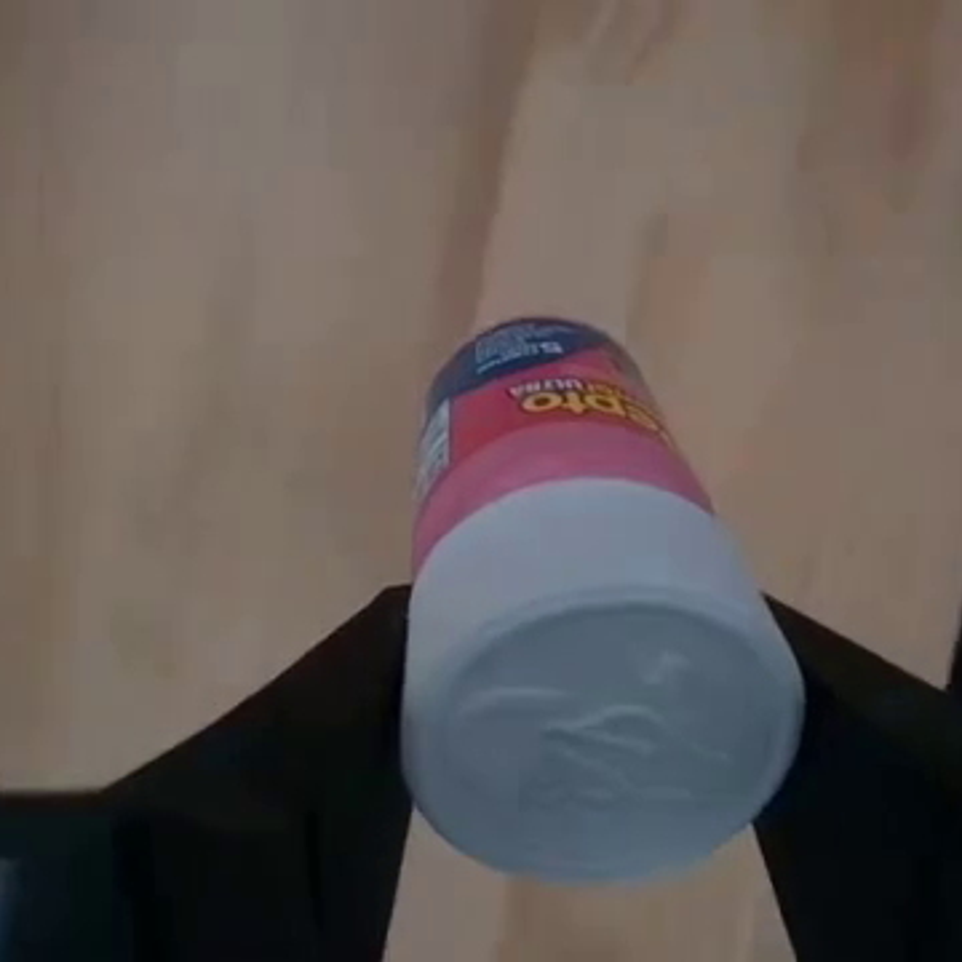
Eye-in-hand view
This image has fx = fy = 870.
Q1. Quick one: depth of the pink bottle (cm)? Tell me briefly.
A1. The pink bottle sits about 7.8cm away.

Q2. Tell me how wide the pink bottle is. Use cm. Tell me briefly.
A2. 3.5cm or so.

